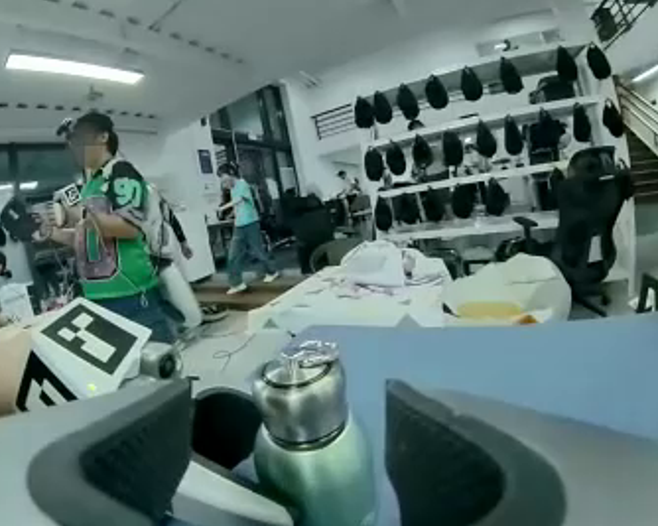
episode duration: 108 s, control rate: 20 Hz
1. What's the depth of the bottle seen at (320, 481) in this frame? (in centimetres) Number only.
14.5
2. camera to point (268, 333) distance pls
(in centimetres) Number only.
107.7
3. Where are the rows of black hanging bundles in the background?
They are on the white shelving unit at the back right.
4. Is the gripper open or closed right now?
The gripper is open, with its two jaws apart.
5. How far is point (131, 359) from me, looking through this camera? (in centimetres) Number only.
16.3
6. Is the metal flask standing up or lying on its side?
Standing upright
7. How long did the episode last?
108 s
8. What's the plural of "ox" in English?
Oxen
